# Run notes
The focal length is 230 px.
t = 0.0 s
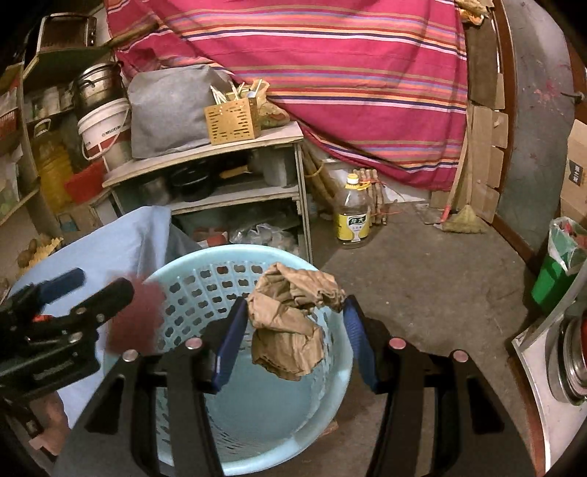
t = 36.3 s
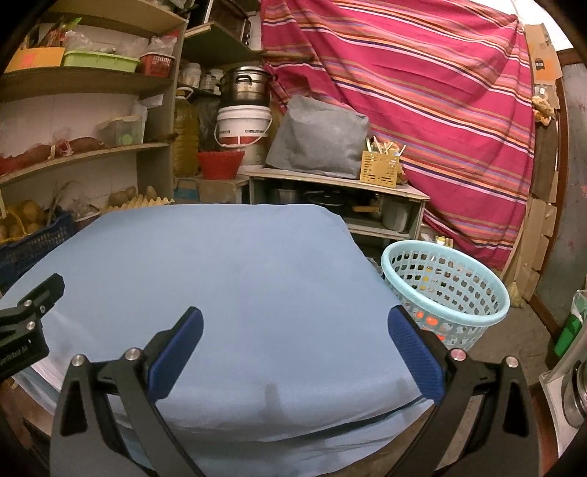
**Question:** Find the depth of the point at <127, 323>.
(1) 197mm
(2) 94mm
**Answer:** 1

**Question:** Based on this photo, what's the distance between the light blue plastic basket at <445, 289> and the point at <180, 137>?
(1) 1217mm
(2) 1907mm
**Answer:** 1

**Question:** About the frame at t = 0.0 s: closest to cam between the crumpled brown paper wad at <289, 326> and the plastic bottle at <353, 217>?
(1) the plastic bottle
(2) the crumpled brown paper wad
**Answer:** 2

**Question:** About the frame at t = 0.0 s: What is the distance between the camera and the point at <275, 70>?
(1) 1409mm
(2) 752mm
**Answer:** 2

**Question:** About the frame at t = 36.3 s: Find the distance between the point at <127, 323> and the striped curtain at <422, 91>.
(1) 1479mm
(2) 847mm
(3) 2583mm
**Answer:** 1

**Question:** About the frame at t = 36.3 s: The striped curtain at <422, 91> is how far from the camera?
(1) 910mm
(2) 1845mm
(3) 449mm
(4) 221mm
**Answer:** 1

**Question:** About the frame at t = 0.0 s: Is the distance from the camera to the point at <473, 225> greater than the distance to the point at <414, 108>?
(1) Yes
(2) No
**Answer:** 1

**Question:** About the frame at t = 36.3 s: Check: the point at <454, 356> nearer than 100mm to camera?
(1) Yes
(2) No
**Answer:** 1

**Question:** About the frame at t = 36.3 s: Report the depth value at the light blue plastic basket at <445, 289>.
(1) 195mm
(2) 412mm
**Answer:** 2

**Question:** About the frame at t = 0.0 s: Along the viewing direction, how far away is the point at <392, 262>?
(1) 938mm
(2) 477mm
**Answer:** 1

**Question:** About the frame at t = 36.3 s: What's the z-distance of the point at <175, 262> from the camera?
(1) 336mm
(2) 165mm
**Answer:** 1

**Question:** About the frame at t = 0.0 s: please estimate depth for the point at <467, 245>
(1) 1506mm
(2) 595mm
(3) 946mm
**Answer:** 3

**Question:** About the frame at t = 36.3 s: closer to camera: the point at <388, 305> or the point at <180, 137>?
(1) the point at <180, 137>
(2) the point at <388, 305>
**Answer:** 2

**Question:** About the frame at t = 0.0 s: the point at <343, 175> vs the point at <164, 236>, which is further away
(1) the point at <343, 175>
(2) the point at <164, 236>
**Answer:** 1

